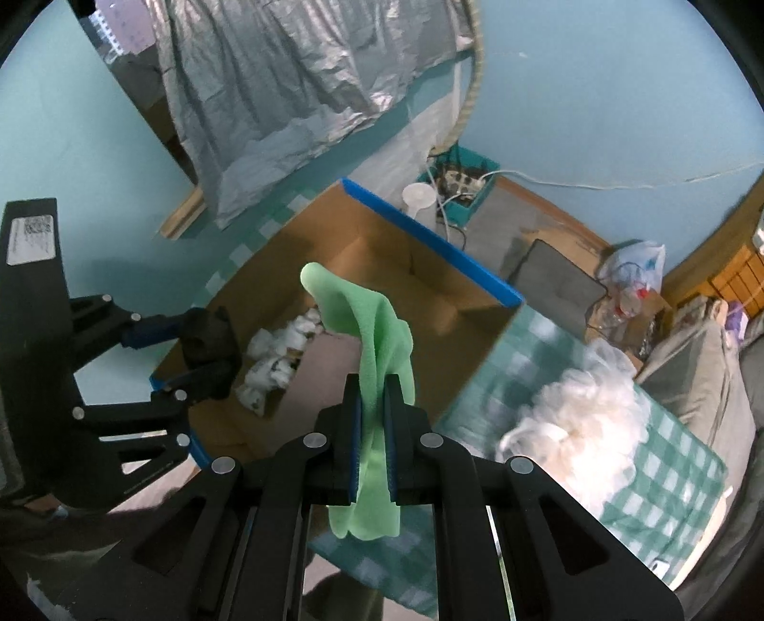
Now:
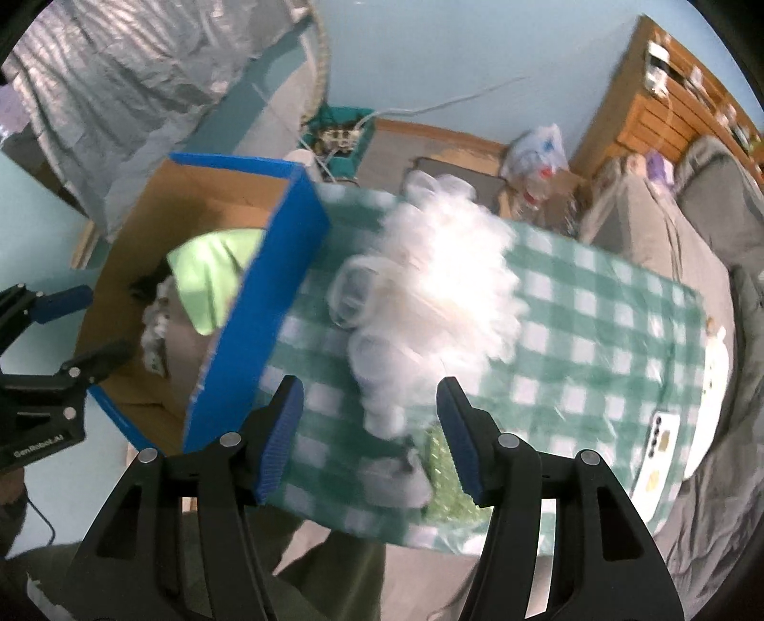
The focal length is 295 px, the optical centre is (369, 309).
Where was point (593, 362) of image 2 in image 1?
[635, 515]
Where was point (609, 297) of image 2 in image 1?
[667, 464]
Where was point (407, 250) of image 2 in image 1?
[579, 428]
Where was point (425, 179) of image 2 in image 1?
[607, 351]
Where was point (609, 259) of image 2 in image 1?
[681, 431]
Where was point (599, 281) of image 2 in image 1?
[667, 449]
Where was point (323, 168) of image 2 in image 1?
[439, 208]
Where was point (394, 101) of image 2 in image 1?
[523, 164]
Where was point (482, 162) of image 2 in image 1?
[585, 255]
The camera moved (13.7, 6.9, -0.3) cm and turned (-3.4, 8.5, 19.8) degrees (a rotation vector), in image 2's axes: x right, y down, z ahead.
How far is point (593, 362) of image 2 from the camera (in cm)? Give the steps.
Match in image 1: (635, 515)
Lens distortion: too large to triangulate
Depth ~ 25.8 cm
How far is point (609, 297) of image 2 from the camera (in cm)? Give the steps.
Match in image 1: (667, 464)
Lens distortion: too large to triangulate
Depth ~ 27.2 cm
